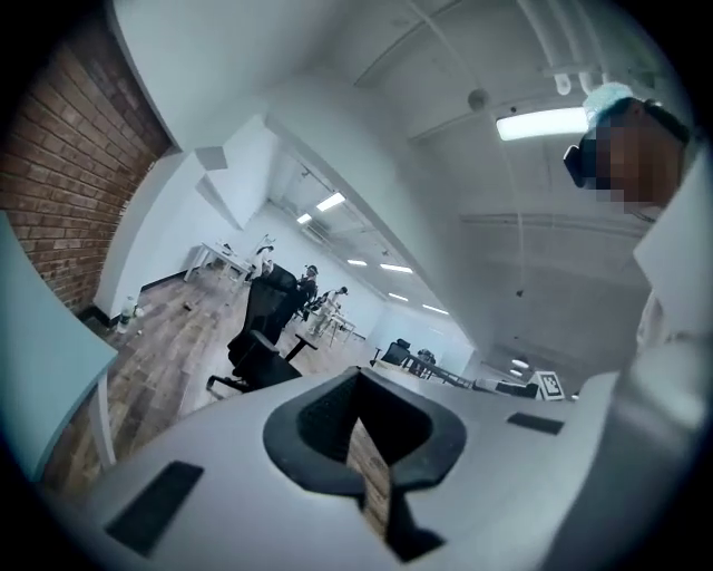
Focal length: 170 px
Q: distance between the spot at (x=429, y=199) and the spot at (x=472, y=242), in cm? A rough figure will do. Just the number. 166
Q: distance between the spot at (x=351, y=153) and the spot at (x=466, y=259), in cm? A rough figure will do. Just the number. 288
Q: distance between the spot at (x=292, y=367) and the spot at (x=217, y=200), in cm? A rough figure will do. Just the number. 276
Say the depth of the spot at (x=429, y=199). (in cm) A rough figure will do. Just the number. 214
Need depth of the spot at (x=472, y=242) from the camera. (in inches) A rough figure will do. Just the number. 119
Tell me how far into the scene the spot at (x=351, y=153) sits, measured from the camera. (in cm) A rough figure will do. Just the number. 145
